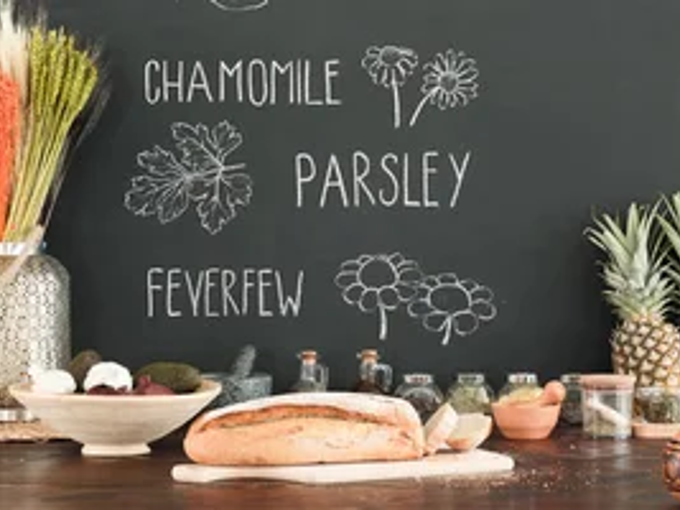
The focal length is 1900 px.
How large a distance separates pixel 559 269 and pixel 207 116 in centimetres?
82

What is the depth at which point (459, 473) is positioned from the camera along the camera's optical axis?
3.25 meters

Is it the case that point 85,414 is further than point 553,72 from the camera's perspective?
No

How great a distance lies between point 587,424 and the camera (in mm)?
3730

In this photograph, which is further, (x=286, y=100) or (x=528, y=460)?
(x=286, y=100)

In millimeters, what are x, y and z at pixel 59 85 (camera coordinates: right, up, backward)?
(-561, 339, -3848)

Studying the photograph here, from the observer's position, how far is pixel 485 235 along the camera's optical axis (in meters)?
4.09

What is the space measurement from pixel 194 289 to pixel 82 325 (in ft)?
0.82

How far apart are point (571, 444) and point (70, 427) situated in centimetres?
95

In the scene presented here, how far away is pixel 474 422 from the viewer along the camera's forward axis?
3.48 meters

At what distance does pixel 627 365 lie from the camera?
3883 millimetres

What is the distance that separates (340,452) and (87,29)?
4.19 feet

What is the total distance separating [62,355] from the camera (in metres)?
3.90

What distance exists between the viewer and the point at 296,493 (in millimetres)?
3078

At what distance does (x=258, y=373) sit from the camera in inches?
160

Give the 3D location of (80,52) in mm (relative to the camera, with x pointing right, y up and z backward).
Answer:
(-543, 424, -4022)

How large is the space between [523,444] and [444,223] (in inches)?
25.1

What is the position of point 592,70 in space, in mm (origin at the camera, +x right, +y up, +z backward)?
(543, 398, -4079)

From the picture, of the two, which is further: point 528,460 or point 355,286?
point 355,286

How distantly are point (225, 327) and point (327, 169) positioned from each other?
0.40 metres

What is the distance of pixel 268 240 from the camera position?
4.10m
